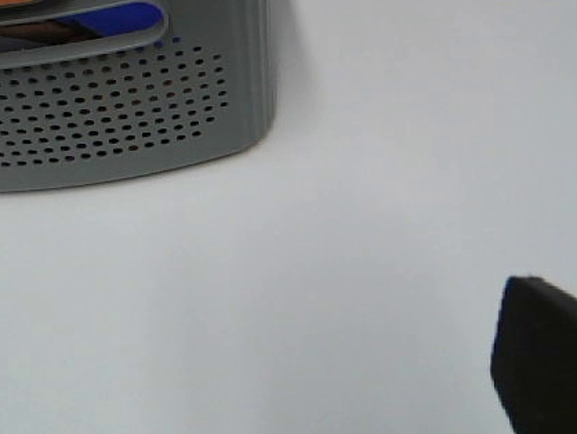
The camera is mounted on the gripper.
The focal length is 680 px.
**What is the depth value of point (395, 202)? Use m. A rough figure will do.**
around 0.44 m

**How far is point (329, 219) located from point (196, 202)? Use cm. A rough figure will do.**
around 9 cm

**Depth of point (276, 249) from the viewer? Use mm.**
around 422 mm

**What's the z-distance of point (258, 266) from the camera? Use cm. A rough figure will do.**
around 42 cm

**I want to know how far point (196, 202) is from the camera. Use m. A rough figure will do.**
around 0.44 m

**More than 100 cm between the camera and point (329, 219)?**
no

